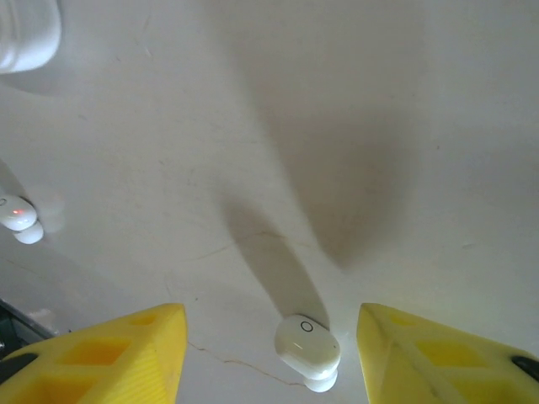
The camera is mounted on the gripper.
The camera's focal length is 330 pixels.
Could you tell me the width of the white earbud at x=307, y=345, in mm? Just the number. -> 17
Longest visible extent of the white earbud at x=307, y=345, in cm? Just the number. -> 2.5
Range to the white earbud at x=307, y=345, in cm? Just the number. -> 10.5
